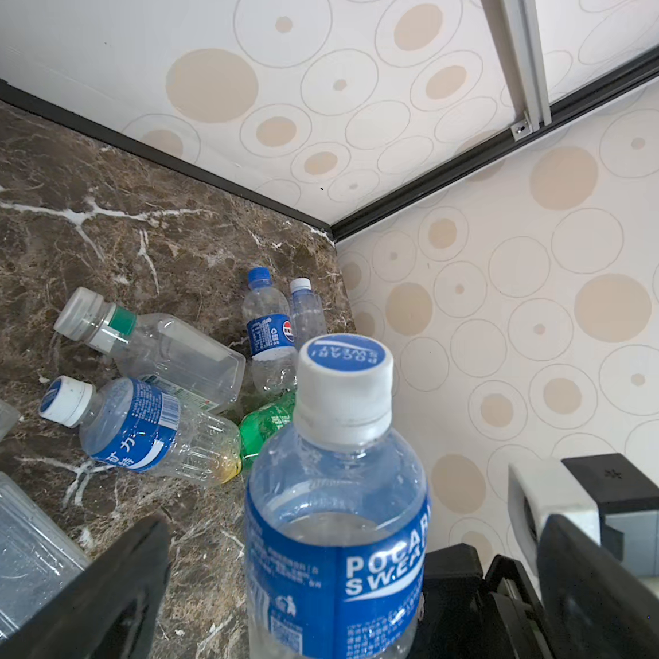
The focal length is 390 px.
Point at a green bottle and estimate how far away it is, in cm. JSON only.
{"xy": [261, 425], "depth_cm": 42.6}
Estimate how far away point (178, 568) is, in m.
0.353
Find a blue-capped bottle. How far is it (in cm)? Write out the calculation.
Position in the image: (338, 482)
Edge pixels: (246, 497), (427, 497)
Apparent size = 427 - 246 = 181 px
Real size ≈ 5.6 cm
Distance = focal length × real size / apparent size = 390 × 5.6 / 181 = 12.1 cm
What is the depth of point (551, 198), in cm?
67.5
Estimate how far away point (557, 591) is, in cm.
8.5
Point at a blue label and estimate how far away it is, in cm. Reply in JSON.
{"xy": [334, 597], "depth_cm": 11.0}
